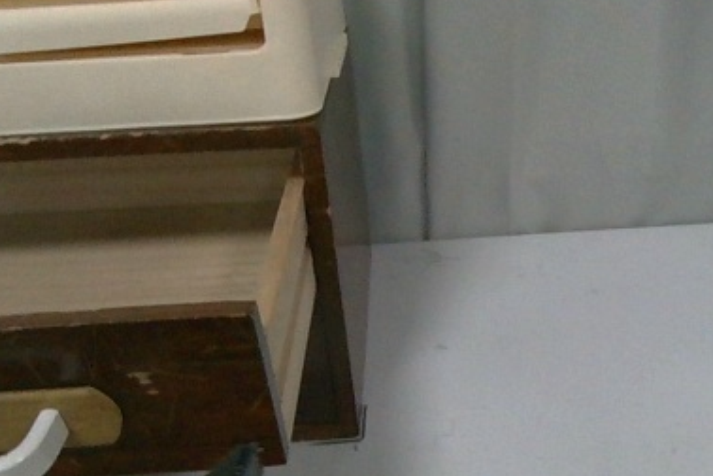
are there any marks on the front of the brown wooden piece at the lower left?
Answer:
yeah, it has some scuffs and pale worn spots on the dark finish.
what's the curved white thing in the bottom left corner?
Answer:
it's a handle.
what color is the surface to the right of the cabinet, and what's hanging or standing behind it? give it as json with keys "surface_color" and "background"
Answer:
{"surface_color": "white", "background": "pale grey curtain-like material"}
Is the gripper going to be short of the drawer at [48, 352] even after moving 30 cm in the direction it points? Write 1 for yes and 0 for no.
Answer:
0
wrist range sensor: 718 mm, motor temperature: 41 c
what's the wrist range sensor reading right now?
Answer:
718 mm
